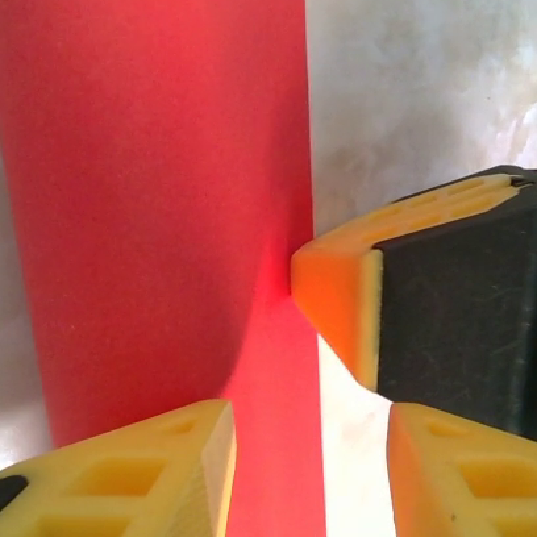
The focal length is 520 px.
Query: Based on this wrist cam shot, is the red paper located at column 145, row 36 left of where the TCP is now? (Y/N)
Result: Y.
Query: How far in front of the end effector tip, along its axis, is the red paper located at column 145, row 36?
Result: 0.043 meters.
